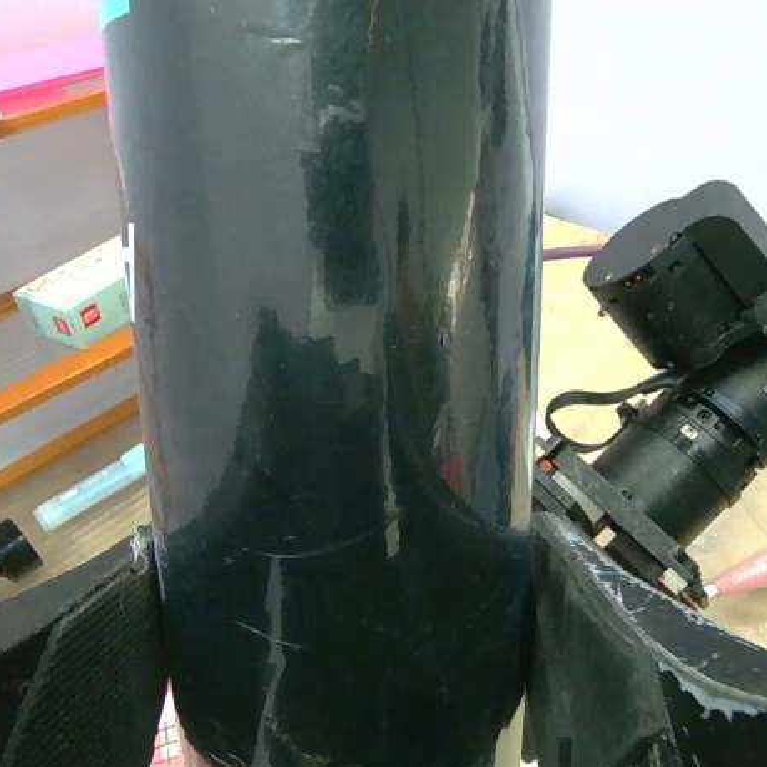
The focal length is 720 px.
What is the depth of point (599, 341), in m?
0.682
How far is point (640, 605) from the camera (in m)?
0.099
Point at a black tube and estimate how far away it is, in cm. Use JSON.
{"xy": [330, 121], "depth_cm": 7.7}
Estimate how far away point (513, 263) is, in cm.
9.4
